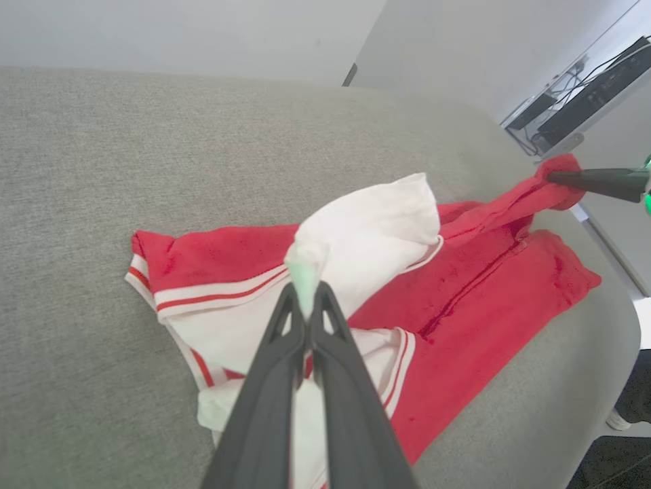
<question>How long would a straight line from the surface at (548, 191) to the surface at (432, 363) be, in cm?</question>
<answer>Around 23.6 centimetres.</answer>
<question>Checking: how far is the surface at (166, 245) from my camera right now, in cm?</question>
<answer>About 19.3 centimetres.</answer>
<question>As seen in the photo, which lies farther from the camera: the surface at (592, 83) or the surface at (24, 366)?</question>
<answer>I'd go with the surface at (592, 83).</answer>
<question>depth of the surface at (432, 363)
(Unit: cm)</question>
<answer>The depth is 23.4 centimetres.</answer>
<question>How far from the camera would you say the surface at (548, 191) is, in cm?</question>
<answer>I'd say 34.7 centimetres.</answer>
